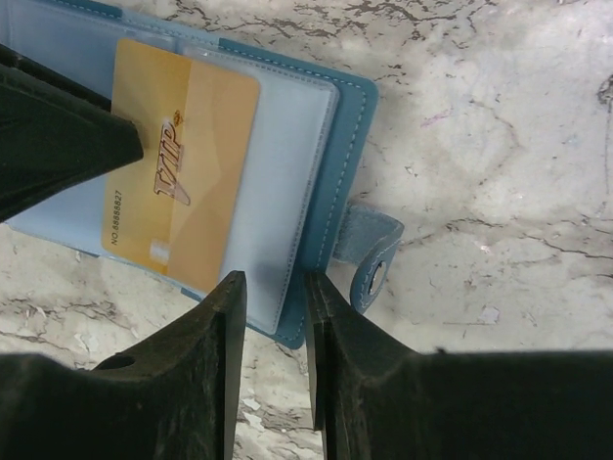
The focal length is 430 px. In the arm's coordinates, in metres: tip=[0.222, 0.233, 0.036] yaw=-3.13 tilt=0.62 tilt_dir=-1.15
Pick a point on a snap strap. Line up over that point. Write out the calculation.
Snap strap: at (372, 254)
Spot straight below the gripper: (279, 275)
Error right in the picture ≈ 0.032 m
Error up in the picture ≈ 0.011 m
Picture right, in the arm's axes = (cos(yaw), sin(yaw)) = (cos(-3.13), sin(-3.13)) = (-1.000, -0.012)
Picture up, in the arm's axes = (-sin(yaw), cos(yaw)) = (0.012, -1.000)
Move = error right * picture right + error up * picture up = 0.032 * (-1.000, -0.012) + 0.011 * (0.012, -1.000) = (-0.032, -0.011) m
New position = tip + move = (0.222, 0.233) + (-0.032, -0.011) = (0.190, 0.222) m
Distance to move = sqrt((-0.032)^2 + (-0.011)^2) = 0.034 m
Lined up before the move (within 0.02 m)? 0.034 >= 0.02, so no
